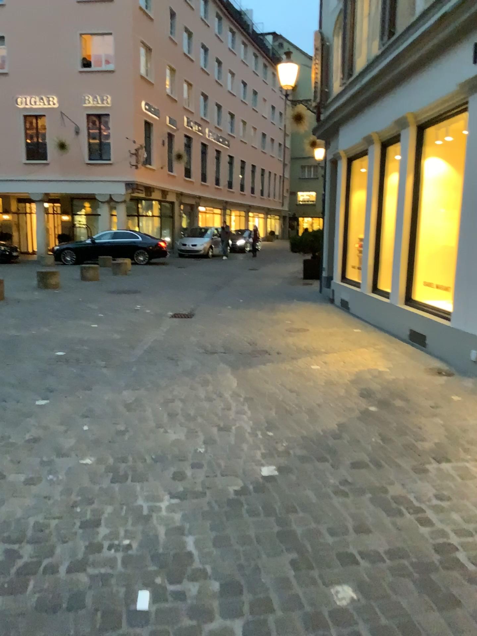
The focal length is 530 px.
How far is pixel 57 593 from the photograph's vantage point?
1906mm

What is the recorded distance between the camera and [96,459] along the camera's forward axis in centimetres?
305

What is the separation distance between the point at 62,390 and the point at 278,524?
101 inches

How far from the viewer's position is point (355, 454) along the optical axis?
3096 millimetres

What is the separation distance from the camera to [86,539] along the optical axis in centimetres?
226

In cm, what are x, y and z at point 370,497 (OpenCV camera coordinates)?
(66, 92, 260)

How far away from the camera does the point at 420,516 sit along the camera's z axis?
2428 mm

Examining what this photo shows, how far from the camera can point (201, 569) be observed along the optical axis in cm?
206

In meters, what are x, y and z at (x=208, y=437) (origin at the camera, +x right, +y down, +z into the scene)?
(-0.18, 0.81, 3.37)

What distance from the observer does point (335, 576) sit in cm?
201

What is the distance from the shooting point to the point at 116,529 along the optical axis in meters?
2.33

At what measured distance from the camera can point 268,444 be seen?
3254mm

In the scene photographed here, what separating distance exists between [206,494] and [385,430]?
142 centimetres

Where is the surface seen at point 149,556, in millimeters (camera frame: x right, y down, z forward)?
(-360, 999, 2137)

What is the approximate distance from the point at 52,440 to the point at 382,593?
2233 mm
